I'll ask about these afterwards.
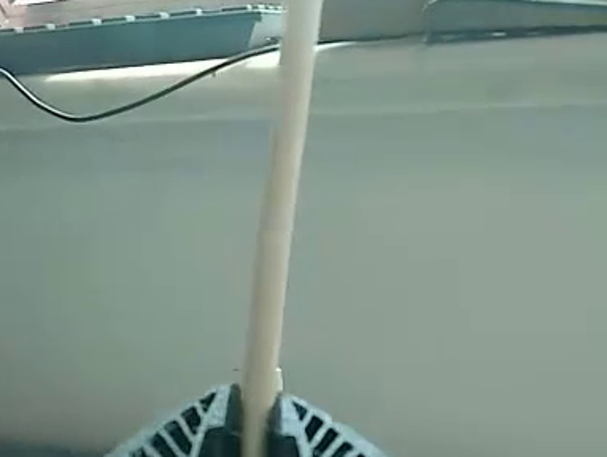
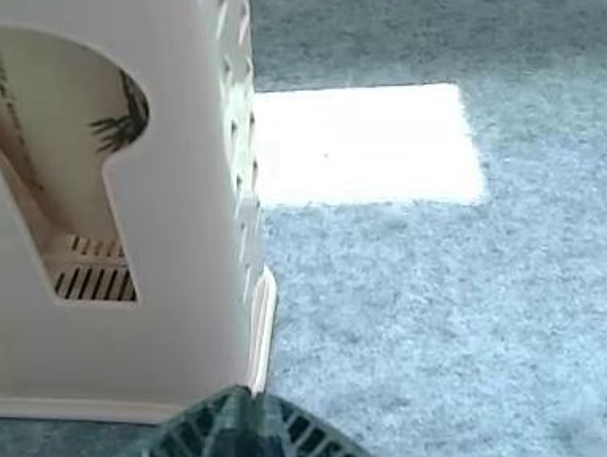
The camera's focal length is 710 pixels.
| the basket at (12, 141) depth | 6.1 inches |
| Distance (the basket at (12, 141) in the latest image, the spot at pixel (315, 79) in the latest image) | 9.0 inches |
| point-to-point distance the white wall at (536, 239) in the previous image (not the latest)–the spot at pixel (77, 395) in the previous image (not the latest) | 13.5 inches |
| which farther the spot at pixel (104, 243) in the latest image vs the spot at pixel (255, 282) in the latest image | The spot at pixel (255, 282) in the latest image |
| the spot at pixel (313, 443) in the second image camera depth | 4.4 inches |
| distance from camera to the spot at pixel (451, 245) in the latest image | 10.9 inches |
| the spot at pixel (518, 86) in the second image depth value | 14.1 inches |
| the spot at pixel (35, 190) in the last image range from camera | 6.6 inches |
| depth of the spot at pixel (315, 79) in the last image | 14.4 inches |
